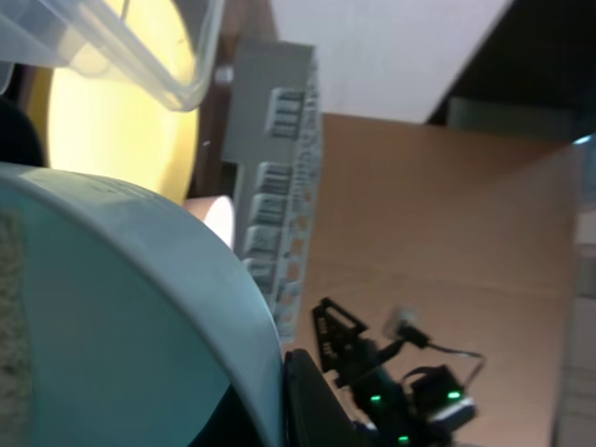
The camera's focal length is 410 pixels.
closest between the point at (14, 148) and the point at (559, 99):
the point at (14, 148)
